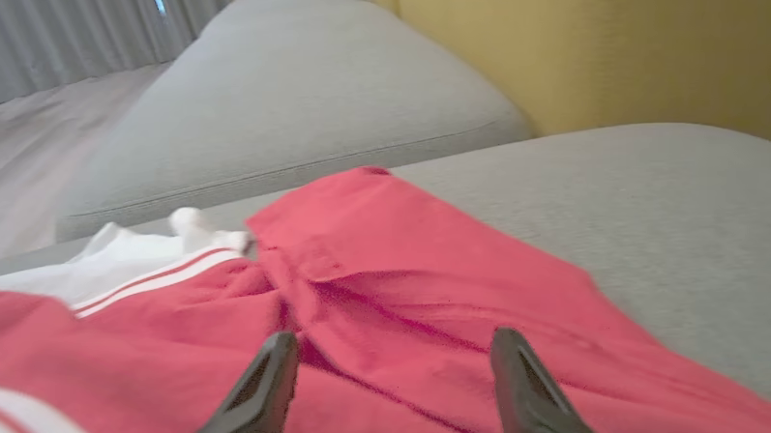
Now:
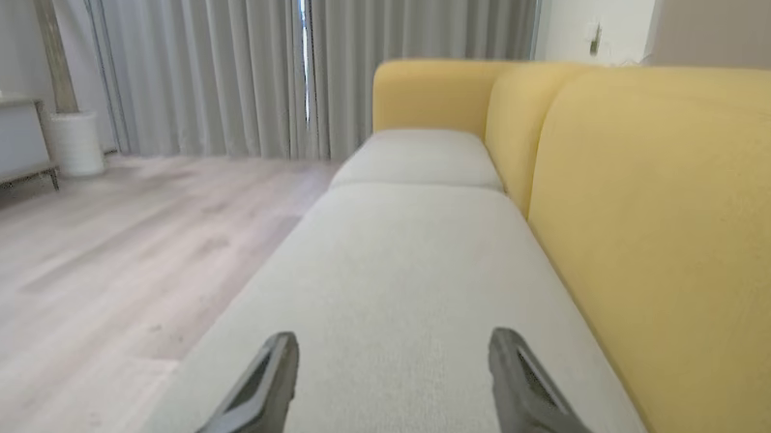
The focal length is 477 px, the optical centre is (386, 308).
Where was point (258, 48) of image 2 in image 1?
out of view
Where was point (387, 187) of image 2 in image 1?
[252, 20]
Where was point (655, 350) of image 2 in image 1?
[502, 32]
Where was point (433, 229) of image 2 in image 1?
[302, 30]
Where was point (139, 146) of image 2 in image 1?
out of view
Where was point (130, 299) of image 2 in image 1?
[31, 216]
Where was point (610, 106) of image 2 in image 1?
out of view
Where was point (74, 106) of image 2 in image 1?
out of view
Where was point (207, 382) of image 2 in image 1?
[105, 157]
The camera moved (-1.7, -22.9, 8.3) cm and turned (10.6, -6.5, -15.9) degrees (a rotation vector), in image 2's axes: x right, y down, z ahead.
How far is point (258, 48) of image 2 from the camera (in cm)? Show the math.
Same point in image 1: out of view, so can't triangulate
Depth ≈ 312.6 cm
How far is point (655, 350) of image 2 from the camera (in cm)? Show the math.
Same point in image 1: (502, 32)
Lens distortion: small
With the camera's turn undone = (502, 32) rotated by (-10.6, 6.5, 15.9) degrees = (607, 177)
Parallax in y = 177 - 350 = -173 px
Pixels from centre = 177 - 308 = -131 px
Depth = (focal length · move down - pixels from centre · move ahead) / parallax = (477 · (-22.9) - (-131) · 8.3) / (-173) = (-10923.3 - (-1087.3)) / (-173) = -9836 / (-173) = 56.9 cm
